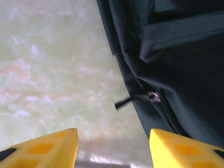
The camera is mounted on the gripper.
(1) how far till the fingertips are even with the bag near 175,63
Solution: 11 cm
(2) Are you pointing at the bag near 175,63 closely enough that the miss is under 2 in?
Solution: no
